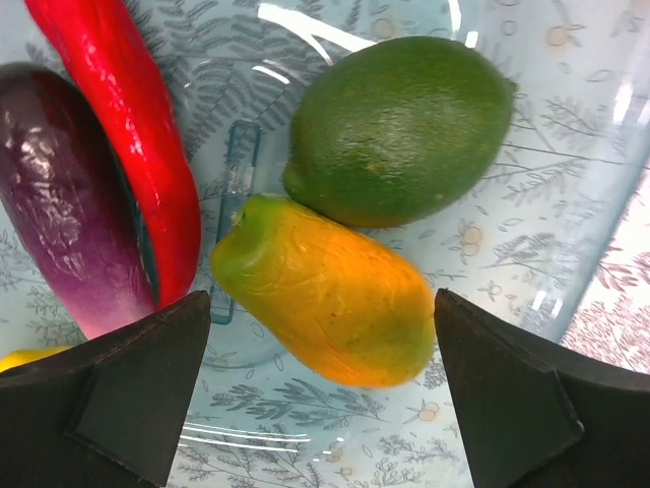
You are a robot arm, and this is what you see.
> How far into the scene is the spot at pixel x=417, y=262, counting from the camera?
8.4 inches
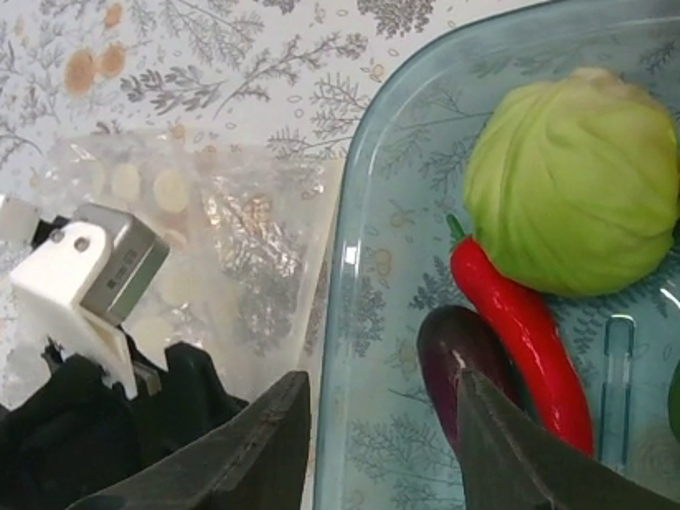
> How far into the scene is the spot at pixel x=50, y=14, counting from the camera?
23.9 inches
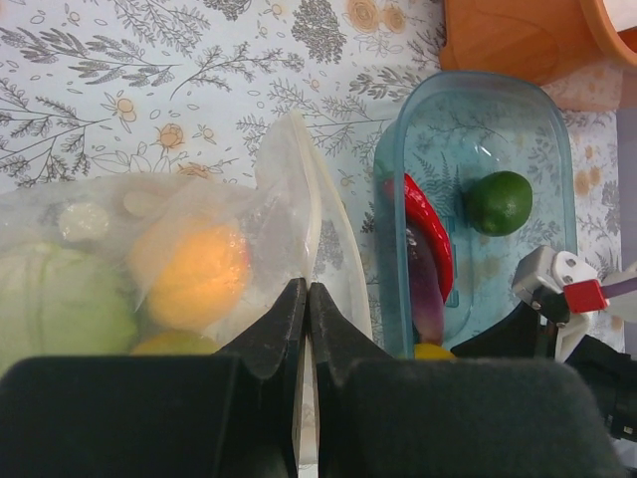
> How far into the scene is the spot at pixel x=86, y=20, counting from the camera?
11.0 inches
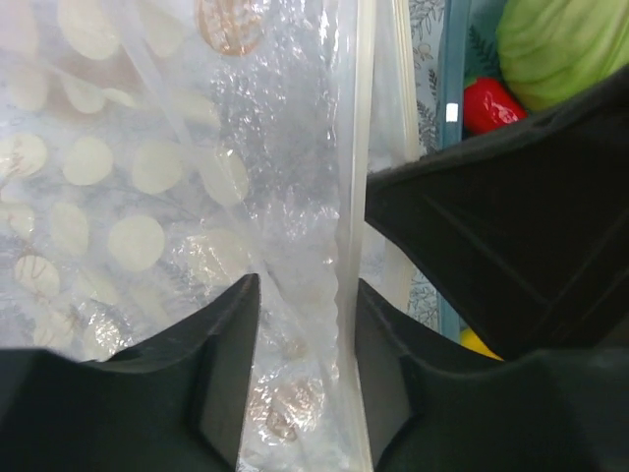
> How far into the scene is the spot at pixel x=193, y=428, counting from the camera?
2.5 inches
